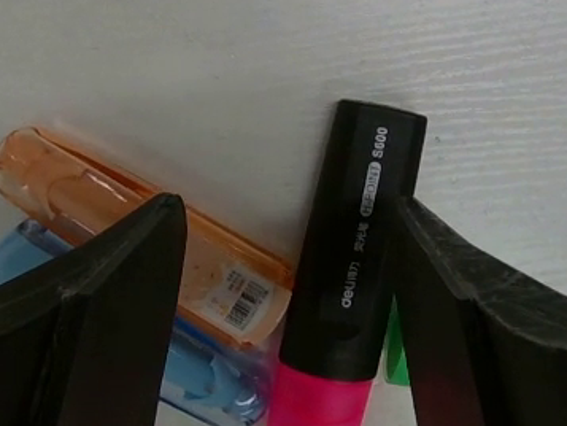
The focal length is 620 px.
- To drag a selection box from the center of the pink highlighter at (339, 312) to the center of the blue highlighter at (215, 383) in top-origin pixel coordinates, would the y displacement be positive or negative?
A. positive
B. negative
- A
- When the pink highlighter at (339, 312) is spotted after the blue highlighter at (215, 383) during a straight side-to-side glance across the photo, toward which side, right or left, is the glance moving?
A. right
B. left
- A
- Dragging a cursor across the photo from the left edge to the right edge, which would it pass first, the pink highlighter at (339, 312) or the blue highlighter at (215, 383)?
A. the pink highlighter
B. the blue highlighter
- B
